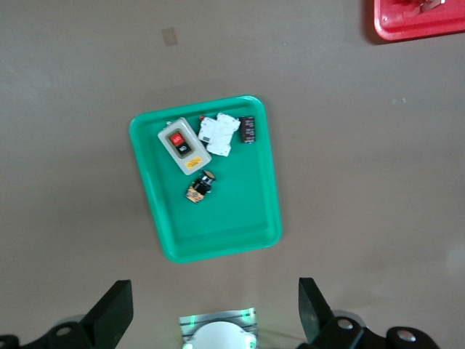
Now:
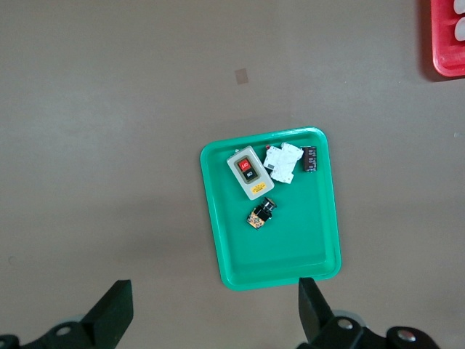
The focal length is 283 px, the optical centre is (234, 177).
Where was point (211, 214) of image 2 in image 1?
[146, 191]
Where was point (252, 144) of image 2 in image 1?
[186, 115]
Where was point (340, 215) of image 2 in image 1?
[280, 185]
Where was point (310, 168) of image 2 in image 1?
[248, 139]
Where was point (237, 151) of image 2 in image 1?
[168, 123]
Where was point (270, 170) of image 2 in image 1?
[206, 143]
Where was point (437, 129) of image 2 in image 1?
[377, 95]
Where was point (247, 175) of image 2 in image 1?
[180, 150]
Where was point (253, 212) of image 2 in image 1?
[191, 186]
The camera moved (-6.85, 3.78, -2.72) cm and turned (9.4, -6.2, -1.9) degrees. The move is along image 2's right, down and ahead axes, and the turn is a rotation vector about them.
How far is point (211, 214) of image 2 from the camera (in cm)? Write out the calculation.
In image 1: (146, 191)
Lens distortion: small
With the camera's turn undone = (146, 191) rotated by (-9.4, 6.2, 1.9) degrees = (176, 235)
Parallax in x = 176 - 211 = -35 px
Pixels from centre = 176 - 234 = -58 px
Depth = (focal length * move right - pixels from centre * move ahead) / parallax = (283 * (-6.85) - (-58) * (-2.72)) / (-35) = (-1938.55 - 157.76) / (-35) = -2096.31 / (-35) = 59.9 cm
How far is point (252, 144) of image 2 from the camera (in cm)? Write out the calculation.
In image 1: (186, 115)
Lens distortion: small
With the camera's turn undone = (186, 115) rotated by (-9.4, 6.2, 1.9) degrees = (219, 162)
Parallax in x = 219 - 252 = -33 px
Pixels from centre = 219 - 234 = -15 px
Depth = (focal length * move right - pixels from centre * move ahead) / parallax = (283 * (-6.85) - (-15) * (-2.72)) / (-33) = (-1938.55 - 40.8) / (-33) = -1979.35 / (-33) = 60.0 cm
